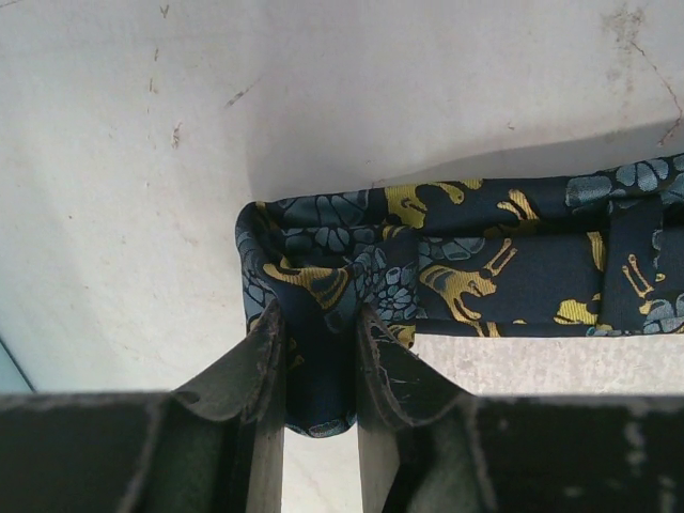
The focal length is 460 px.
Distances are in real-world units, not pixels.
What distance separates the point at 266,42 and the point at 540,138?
0.096 metres

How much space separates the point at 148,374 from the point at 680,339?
0.237 m

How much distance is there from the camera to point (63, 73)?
0.587 ft

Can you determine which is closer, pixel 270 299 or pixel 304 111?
pixel 270 299

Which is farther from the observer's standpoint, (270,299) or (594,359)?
(594,359)

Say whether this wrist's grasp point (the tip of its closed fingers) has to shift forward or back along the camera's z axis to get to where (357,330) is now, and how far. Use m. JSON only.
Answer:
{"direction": "back", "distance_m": 0.027}

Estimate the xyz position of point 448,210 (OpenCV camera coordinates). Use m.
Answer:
(0.035, -0.015, 0.154)

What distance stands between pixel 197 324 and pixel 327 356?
115mm

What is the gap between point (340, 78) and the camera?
15.4 centimetres

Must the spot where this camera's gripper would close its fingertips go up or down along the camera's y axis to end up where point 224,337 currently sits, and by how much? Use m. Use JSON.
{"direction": "down", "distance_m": 0.020}

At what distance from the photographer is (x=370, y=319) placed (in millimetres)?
123

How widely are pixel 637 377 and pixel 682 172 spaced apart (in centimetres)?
8.4

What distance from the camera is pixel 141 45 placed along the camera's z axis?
166 mm

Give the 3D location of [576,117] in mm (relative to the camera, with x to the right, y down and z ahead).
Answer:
(72, -43, 141)

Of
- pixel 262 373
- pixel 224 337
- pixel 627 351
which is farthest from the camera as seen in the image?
pixel 224 337

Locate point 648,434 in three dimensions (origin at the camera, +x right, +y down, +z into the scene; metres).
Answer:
(0.022, 0.013, 0.033)

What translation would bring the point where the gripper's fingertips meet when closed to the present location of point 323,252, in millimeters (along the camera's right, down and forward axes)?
(-2, -19, 23)

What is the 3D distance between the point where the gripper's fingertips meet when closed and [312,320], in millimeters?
31

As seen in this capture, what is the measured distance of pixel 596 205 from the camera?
0.138m

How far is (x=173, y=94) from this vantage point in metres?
0.171

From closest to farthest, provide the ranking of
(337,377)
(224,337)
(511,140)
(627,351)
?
(337,377) → (511,140) → (627,351) → (224,337)

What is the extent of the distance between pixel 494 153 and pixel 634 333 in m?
0.078

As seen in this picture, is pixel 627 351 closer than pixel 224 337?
Yes

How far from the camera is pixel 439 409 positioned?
6.9 centimetres

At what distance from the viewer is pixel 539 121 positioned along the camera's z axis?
145mm

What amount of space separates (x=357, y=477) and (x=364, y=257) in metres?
0.147

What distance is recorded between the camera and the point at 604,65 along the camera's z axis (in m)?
0.134
